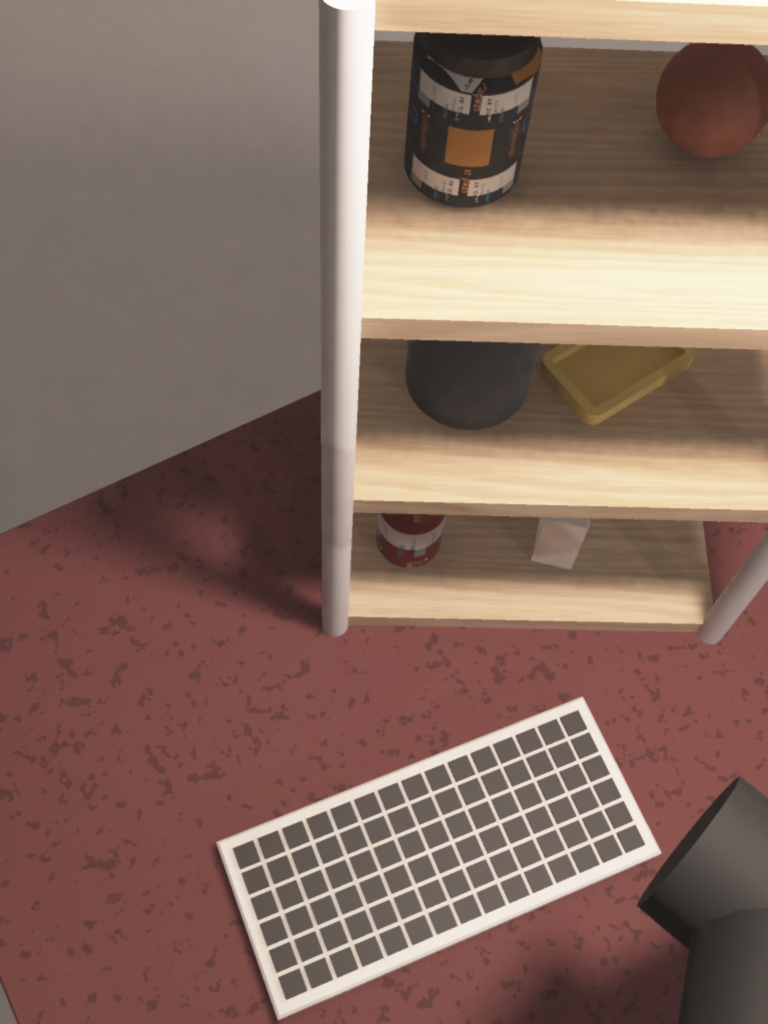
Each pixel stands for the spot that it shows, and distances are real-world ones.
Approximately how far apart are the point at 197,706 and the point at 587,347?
1.324 ft

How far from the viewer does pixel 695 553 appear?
1.01 m

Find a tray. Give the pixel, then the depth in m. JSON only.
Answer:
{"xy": [610, 375], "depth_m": 0.847}

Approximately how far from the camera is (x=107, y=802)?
0.92 m

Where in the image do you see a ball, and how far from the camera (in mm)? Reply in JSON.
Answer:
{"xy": [713, 98], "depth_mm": 632}

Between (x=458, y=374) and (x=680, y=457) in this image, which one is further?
(x=680, y=457)

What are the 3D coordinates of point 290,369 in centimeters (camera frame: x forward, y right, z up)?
(197.4, -15.1, 23.0)

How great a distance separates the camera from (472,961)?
875 millimetres

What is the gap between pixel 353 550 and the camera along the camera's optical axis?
1001mm

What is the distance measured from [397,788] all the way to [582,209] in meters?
0.46

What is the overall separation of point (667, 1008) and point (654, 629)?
0.29 metres

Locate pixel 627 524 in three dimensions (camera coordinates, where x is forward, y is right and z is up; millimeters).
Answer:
(1022, 203, -10)

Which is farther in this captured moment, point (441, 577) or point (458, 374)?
point (441, 577)

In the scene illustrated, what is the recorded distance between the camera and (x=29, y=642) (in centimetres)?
97.1

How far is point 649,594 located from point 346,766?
28.1cm

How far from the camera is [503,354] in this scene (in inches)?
29.51

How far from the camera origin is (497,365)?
759mm

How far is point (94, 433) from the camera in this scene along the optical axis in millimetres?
1904

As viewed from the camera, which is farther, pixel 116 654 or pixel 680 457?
pixel 116 654
